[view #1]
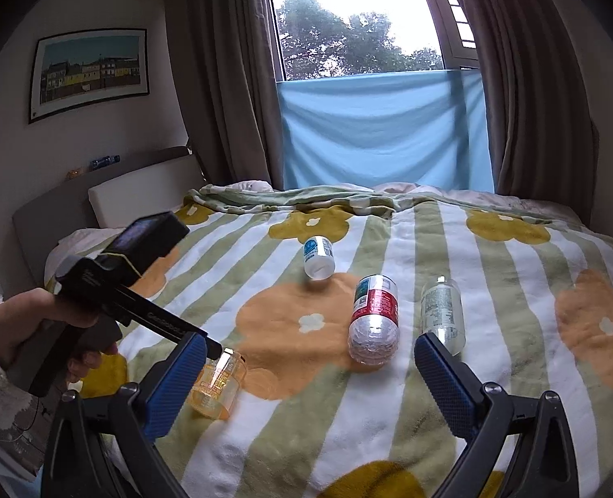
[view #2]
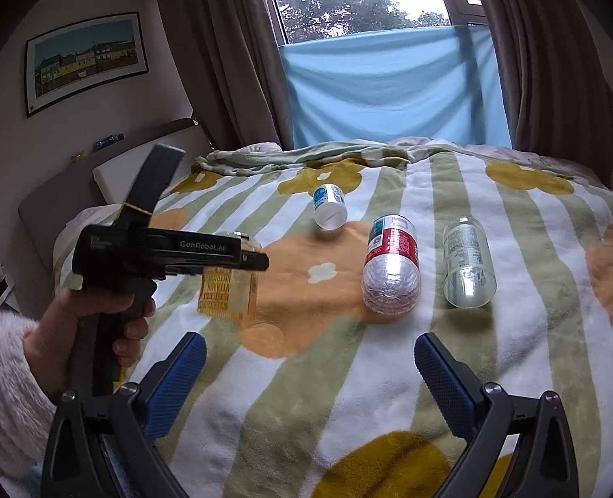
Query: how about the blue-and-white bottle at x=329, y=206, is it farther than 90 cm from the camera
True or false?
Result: False.
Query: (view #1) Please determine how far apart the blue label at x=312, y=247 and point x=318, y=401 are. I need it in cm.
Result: 31.2
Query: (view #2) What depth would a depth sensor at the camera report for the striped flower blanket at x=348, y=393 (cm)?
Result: 18.6
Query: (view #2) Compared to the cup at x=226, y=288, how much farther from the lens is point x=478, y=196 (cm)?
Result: 18.0
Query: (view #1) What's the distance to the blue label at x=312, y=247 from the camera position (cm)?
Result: 50.5
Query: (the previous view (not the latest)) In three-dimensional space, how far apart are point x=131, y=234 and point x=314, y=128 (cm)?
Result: 120.9
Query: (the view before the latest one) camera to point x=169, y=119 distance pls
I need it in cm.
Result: 118.2
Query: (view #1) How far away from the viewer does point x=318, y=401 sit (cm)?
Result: 24.9
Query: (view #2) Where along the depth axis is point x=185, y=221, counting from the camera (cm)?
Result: 65.3
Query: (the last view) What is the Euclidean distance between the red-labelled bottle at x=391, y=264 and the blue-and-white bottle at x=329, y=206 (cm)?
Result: 21.7
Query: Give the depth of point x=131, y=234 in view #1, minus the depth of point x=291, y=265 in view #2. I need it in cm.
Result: -21.9
